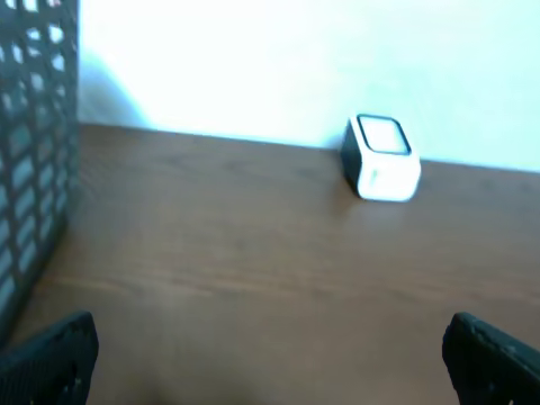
Checking: how far is the point at (366, 80) from my camera right now? (in m) No need to be exact. Answer: 0.59 metres
The point at (457, 349) — depth? (in m) No need to be exact. Answer: 0.09 metres
Depth-wise, which is further back, the point at (396, 321) or the point at (398, 151)? Answer: the point at (398, 151)
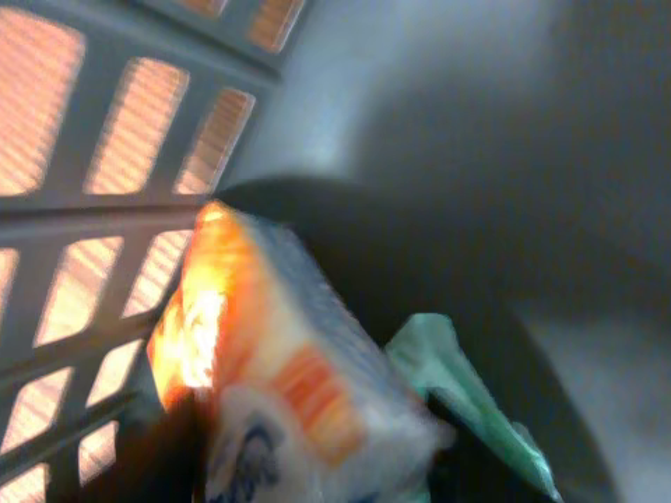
Checking: how far is the point at (557, 215) from my camera right now? (in m) No need to be exact. Answer: 0.10 metres
The point at (385, 67) — depth? (in m) No need to be exact. Answer: 0.11 metres
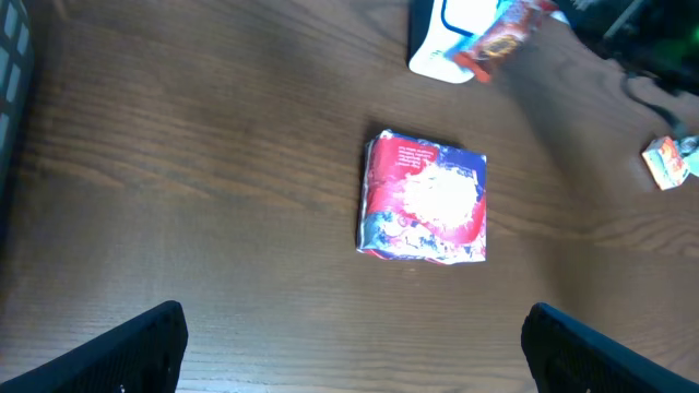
Checking: how far is the point at (647, 27) from my camera right now? (in m) No need to be exact. Answer: 0.24 metres
The point at (126, 176) — depth? (in m) No need to be exact. Answer: 0.31 metres
